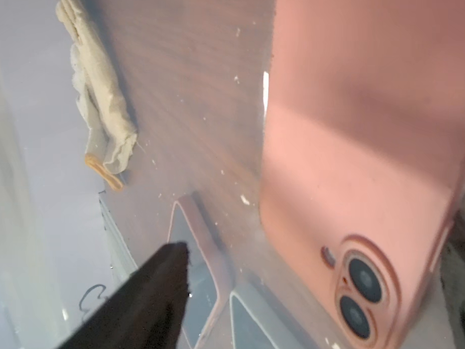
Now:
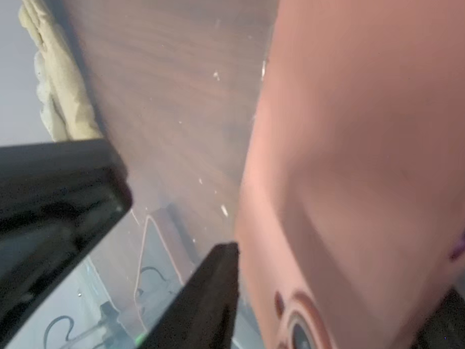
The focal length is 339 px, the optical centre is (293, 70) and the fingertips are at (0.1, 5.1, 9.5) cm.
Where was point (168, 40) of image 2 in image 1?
[191, 43]
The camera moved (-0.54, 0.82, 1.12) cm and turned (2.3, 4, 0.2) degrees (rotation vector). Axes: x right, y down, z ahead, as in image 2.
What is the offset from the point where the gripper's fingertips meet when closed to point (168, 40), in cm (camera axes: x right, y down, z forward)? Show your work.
Same point in image 1: (191, 43)
Lens distortion: small
Corrected for the turn = (191, 43) rotated by (-2.3, -4, -0.2) degrees = (165, 57)
Disparity in y = 57 − 40 = 17 px
Pixels from centre = 57 − 70 = -13 px
Depth = (focal length × move down − pixels from centre × move ahead) / disparity = (339 × 0.82 − (-13) × 1.12) / 17 = (277.98 − (-14.56)) / 17 = 292.54 / 17 = 17.2 cm
Right of the camera = (x − centre x) × depth / focal length = (168 − 293) × 17.2 / 339 = -6.3 cm
Down from the camera = (y − centre y) × depth / focal length = (40 − 70) × 17.2 / 339 = -1.5 cm
From the fingertips = (right, down, depth) − fingertips = (-6.3, -1.5, 17.2) − (0.1, 5.1, 9.5) = (-6.4, -6.6, 7.7) cm
Between the fingers? no
